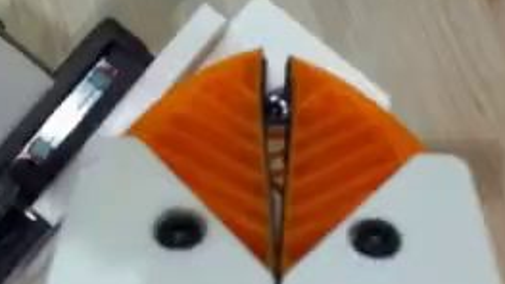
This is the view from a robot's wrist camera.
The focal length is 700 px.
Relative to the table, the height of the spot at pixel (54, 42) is 0.0 centimetres.
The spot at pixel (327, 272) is 30.1 centimetres above the table.
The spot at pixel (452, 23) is 0.0 centimetres above the table.
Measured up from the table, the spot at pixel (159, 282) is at 30.3 centimetres.
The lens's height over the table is 39.1 centimetres.
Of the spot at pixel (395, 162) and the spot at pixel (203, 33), the spot at pixel (203, 33) is lower.
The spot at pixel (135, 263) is 30.1 centimetres above the table.
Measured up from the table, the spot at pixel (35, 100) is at 20.5 centimetres.
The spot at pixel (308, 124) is 27.2 centimetres above the table.
